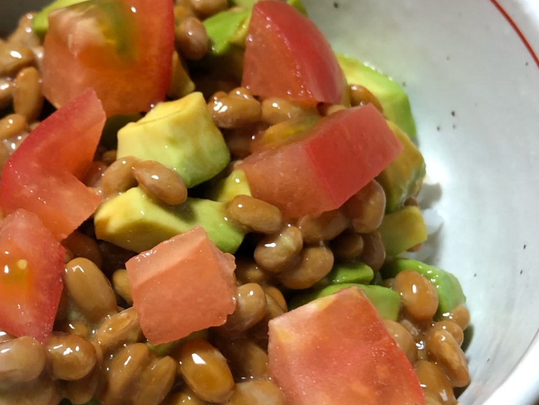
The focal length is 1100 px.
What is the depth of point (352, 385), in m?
0.176
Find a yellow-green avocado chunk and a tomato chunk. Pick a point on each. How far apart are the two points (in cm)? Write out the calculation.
Yellow-green avocado chunk: at (162, 221), depth ≈ 18.5 cm
Tomato chunk: at (339, 367), depth ≈ 17.7 cm
Difference in the image plane ≈ 3.7 cm
Depth difference = 18.5 - 17.7 = 0.8 cm
Straight-line distance = sqrt(difference in the image plane^2 + depth difference^2) = sqrt(3.7^2 + 0.8^2) = 3.8 cm
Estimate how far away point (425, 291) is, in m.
0.199
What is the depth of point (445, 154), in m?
0.228
